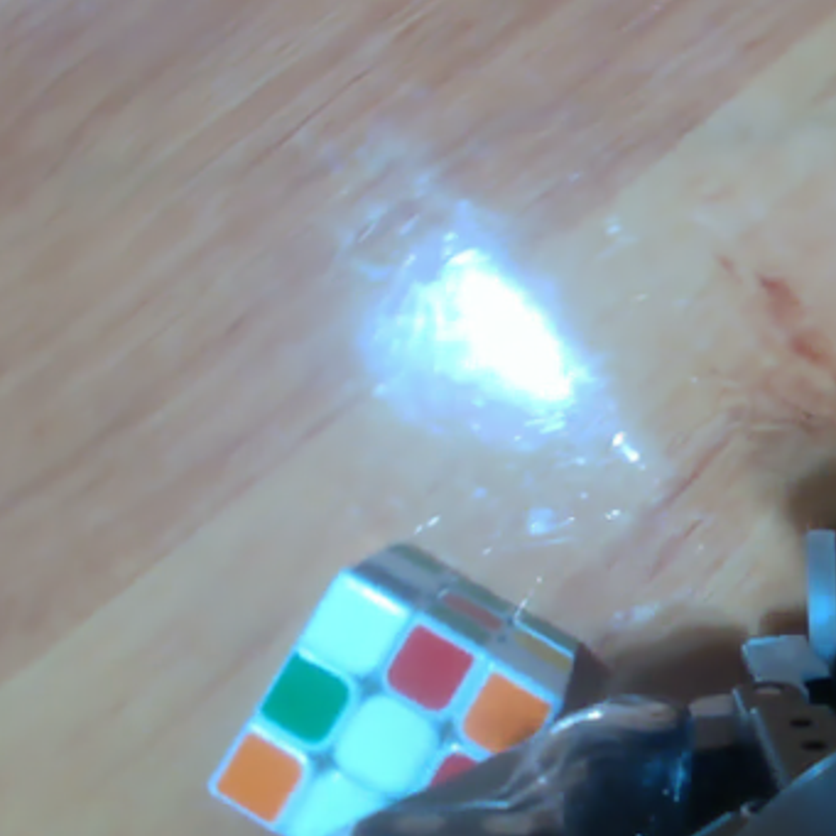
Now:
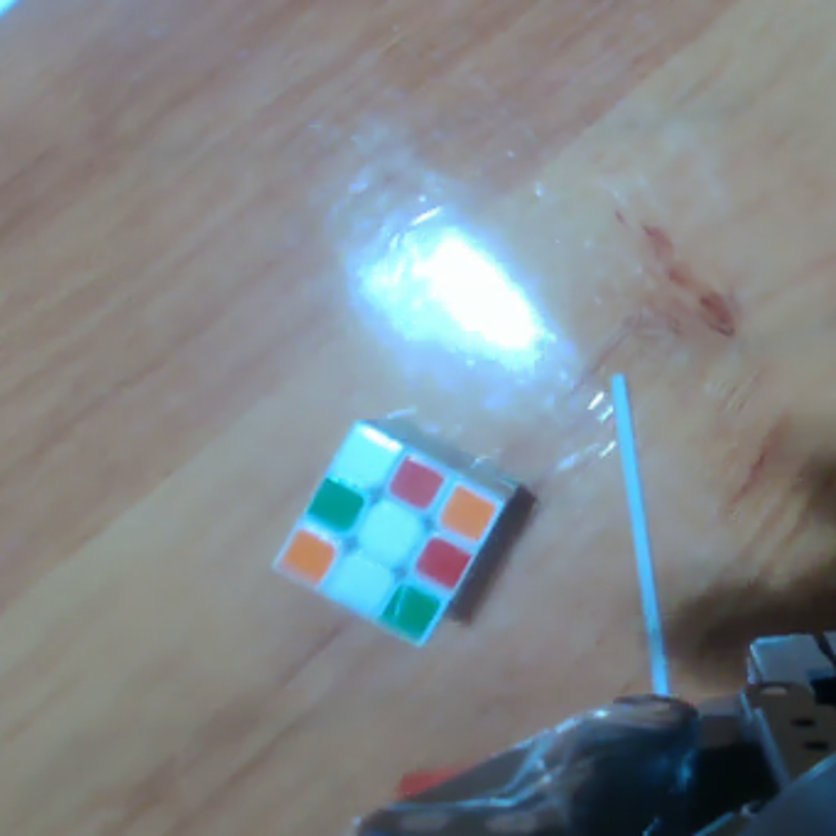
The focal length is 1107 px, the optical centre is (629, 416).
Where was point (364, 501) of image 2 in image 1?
[349, 690]
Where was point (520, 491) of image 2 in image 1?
[582, 651]
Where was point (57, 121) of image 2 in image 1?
out of view
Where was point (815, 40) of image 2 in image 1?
out of view
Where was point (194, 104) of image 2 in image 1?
[136, 104]
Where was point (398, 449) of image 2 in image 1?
[404, 611]
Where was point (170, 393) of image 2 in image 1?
[90, 506]
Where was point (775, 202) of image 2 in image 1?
out of view
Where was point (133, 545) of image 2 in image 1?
[33, 720]
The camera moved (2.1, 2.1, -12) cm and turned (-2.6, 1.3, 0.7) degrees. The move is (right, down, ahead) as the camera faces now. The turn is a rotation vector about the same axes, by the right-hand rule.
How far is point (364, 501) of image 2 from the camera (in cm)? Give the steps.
In image 1: (349, 690)
Lens distortion: small
With the camera's turn undone = (349, 690) rotated by (2.6, -1.3, -0.7) degrees = (328, 642)
Disparity in y = 642 - 501 = 141 px
Pixels from centre = 642 - 416 = 226 px
Depth = (focal length * move down - pixels from centre * move ahead) / disparity = (1107 * 2.1 - 226 * (-12)) / 141 = (2324.7 - (-2712)) / 141 = 5036.7 / 141 = 35.7 cm
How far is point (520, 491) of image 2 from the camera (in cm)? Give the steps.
In image 1: (582, 651)
Lens distortion: small
With the camera's turn undone = (582, 651) rotated by (2.6, -1.3, -0.7) degrees = (560, 600)
Disparity in y = 600 - 491 = 109 px
Pixels from centre = 600 - 416 = 184 px
Depth = (focal length * move down - pixels from centre * move ahead) / disparity = (1107 * 2.1 - 184 * (-12)) / 109 = (2324.7 - (-2208)) / 109 = 4532.7 / 109 = 41.6 cm
